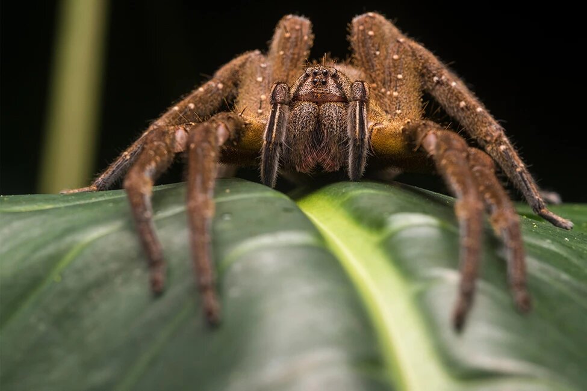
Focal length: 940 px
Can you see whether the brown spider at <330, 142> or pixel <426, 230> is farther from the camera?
The brown spider at <330, 142> lies farther out.

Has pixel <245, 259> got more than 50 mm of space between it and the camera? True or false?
True

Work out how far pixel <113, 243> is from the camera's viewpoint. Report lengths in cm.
Estimated at 11.9 cm.

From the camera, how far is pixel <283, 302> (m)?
The camera is 0.105 m from pixel <283, 302>.

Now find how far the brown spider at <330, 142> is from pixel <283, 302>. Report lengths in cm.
It comes to 5.2 cm.

